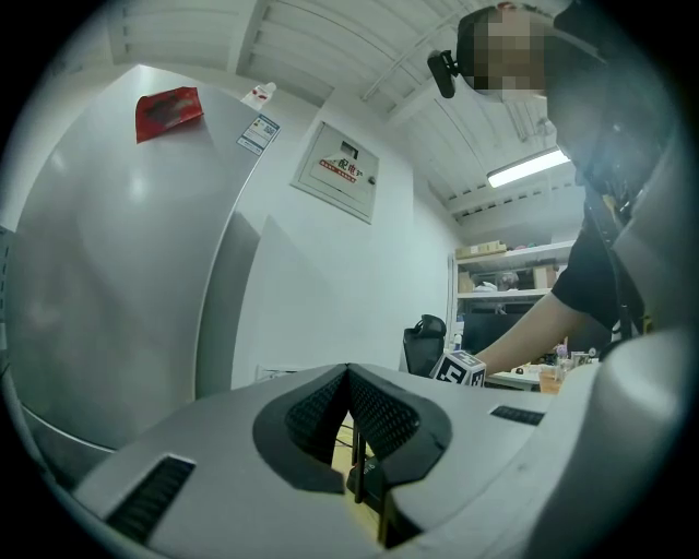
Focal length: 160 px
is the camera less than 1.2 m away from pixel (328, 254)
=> Yep
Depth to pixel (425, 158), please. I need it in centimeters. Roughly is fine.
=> Roughly 154 cm
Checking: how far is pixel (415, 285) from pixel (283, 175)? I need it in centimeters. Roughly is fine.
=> Roughly 127 cm
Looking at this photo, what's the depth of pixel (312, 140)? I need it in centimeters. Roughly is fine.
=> Roughly 71 cm
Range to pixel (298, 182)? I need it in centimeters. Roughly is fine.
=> Roughly 66 cm
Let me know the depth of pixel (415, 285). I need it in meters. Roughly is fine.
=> Roughly 1.40 m
